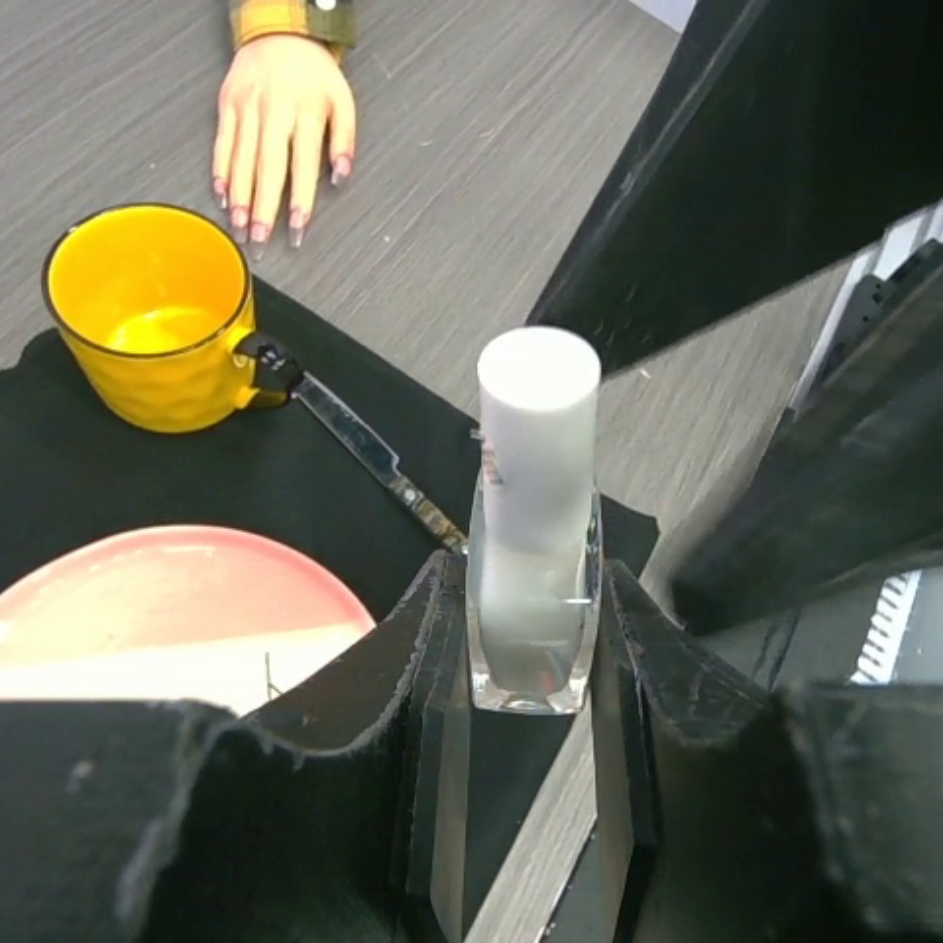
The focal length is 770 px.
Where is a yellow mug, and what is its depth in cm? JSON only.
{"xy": [146, 283], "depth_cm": 40.6}
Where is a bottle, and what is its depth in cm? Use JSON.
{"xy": [535, 535], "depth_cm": 11.1}
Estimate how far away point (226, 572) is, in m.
0.381
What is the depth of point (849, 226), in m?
0.118
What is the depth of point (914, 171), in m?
0.117
